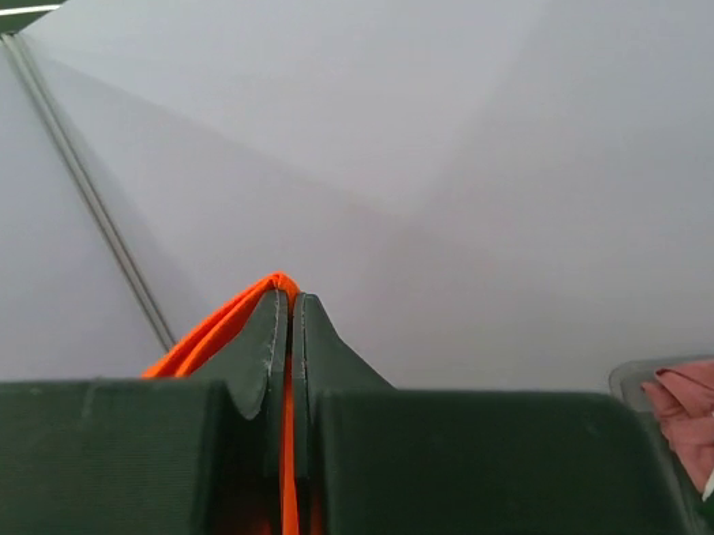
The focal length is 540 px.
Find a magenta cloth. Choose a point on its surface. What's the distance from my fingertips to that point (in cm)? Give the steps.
Where the fingertips would meet: at (291, 299), depth ≈ 14.9 cm
Magenta cloth: at (688, 391), depth ≈ 71.8 cm
Ahead = object depth - fingertip depth = 71.8 - 14.9 = 56.9 cm
Right of the fingertips ≈ 53.0 cm
Down from the fingertips ≈ 19.5 cm
Total distance = sqrt(ahead^2 + right^2 + down^2) = sqrt(56.9^2 + 53.0^2 + 19.5^2) = 80.2 cm
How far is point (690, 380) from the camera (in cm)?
72.5
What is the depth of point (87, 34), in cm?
94.0
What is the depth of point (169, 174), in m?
1.014
